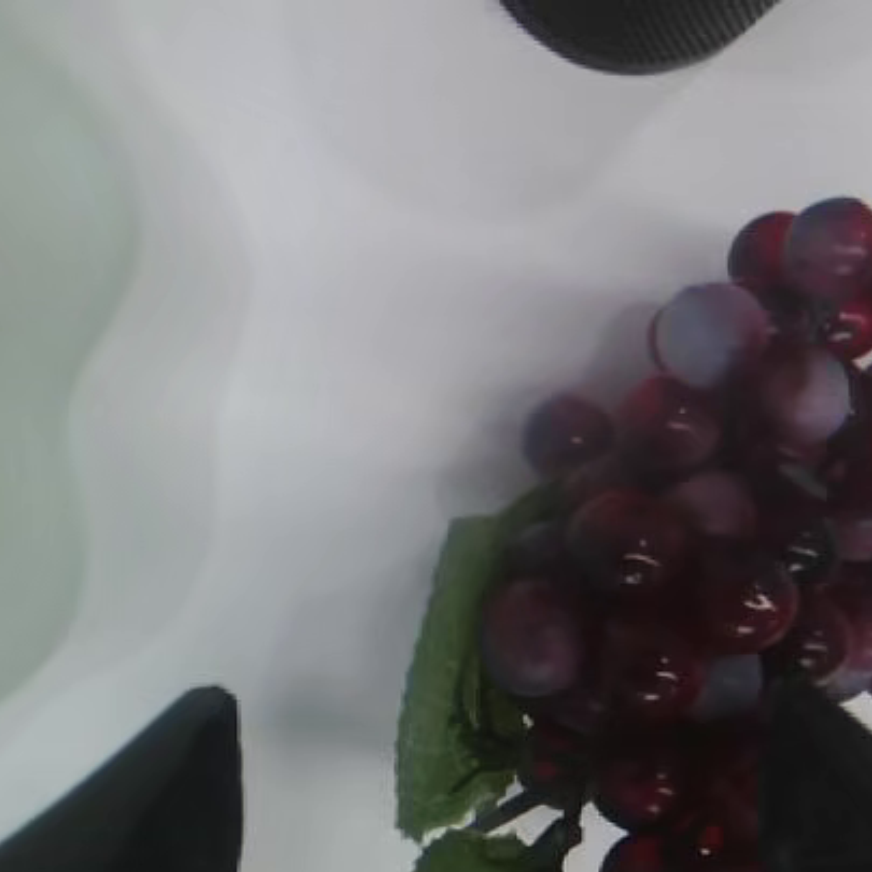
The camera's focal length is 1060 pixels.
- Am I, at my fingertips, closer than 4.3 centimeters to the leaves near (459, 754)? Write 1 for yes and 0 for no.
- 0
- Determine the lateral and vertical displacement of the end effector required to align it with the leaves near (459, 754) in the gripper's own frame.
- 0.7 centimeters left and 3.7 centimeters down
